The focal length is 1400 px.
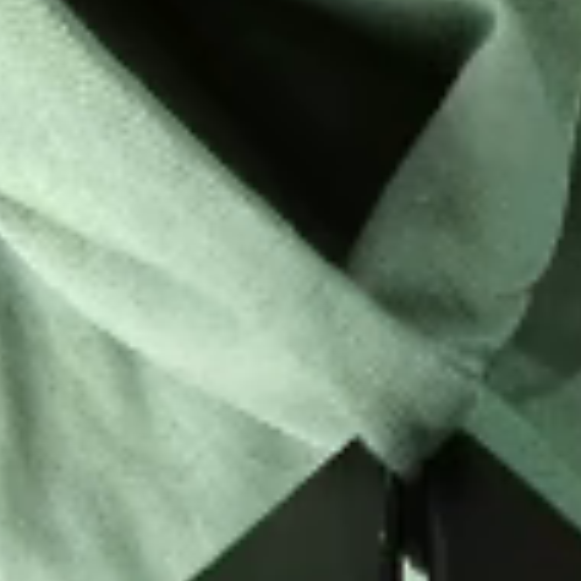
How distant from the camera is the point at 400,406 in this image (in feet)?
0.513

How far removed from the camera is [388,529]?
13.9cm

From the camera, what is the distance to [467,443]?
155mm

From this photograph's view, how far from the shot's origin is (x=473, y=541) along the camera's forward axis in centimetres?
13.0

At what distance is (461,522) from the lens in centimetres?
13.5

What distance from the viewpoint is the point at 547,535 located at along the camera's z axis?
0.130 m

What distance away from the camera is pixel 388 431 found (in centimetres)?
15.7

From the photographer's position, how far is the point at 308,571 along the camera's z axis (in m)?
0.123

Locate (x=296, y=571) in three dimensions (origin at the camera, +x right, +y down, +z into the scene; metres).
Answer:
(0.001, 0.025, 0.123)

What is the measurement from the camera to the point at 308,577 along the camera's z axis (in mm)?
122
